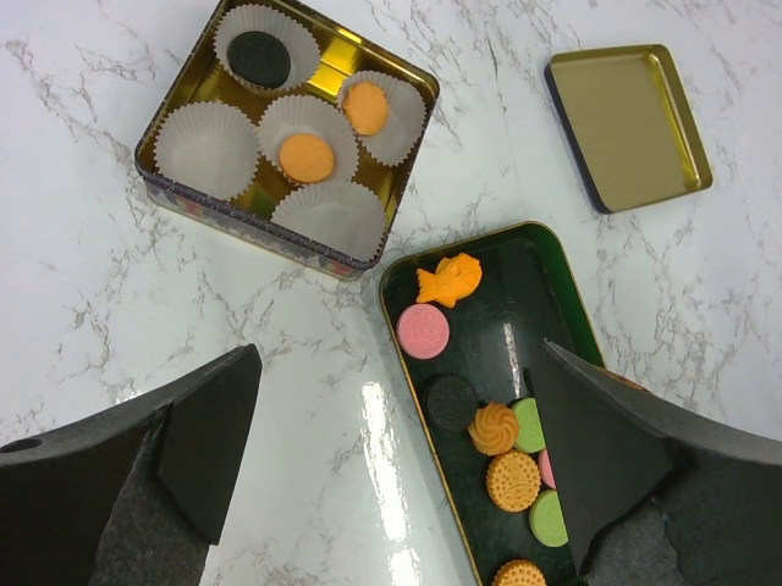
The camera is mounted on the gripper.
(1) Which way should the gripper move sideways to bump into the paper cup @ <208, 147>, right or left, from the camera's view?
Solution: left
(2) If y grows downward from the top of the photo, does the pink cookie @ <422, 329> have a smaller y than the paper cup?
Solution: no
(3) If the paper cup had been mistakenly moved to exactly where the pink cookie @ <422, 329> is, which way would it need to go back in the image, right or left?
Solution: left
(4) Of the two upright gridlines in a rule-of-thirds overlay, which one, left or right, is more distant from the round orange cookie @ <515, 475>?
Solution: left
